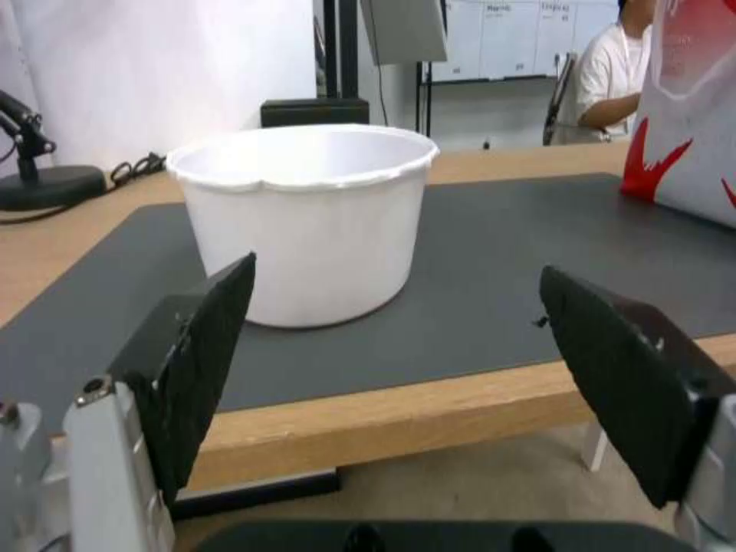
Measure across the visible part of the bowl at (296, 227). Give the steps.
Real size ≈ 17.8 cm
Edge pixels: (194, 234), (419, 219)
Size in the image = sqrt((419 - 194)^2 + (234 - 219)^2) = 225 px
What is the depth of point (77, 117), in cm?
72.8
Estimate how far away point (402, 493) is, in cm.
111.6
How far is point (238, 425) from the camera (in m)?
0.227
